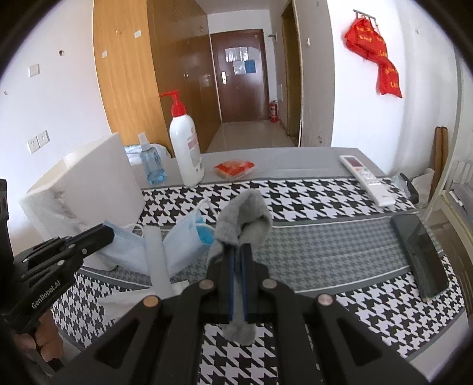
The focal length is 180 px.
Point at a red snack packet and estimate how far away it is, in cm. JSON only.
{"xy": [235, 169], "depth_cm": 36.3}
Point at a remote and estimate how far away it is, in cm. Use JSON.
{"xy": [367, 175], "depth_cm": 30.8}
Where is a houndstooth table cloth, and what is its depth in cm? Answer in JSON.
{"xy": [310, 201], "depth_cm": 29.5}
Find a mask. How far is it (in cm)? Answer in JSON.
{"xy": [130, 252], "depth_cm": 15.7}
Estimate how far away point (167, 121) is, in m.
1.289
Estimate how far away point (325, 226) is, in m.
0.248
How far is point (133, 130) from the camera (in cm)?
128.4
